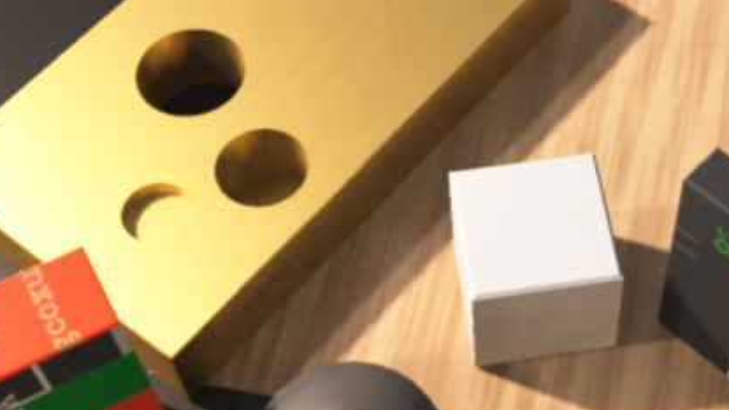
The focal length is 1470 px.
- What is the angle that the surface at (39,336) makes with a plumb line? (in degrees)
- 90°
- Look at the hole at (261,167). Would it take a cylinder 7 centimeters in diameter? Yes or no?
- no
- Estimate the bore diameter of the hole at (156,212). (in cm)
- 2 centimeters
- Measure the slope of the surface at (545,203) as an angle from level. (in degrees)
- 0°
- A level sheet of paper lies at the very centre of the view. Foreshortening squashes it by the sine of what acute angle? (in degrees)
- 57°
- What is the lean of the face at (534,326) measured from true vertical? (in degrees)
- 0°
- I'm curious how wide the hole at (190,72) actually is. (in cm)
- 4 centimeters
